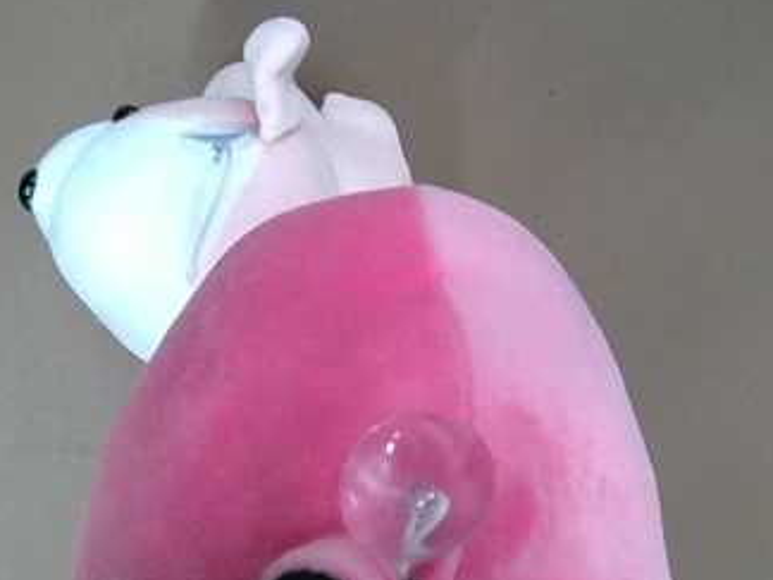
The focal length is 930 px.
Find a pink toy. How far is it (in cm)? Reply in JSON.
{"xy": [399, 301], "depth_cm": 19.6}
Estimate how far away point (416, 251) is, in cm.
20.6
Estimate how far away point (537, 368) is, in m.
0.20
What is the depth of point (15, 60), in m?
0.44
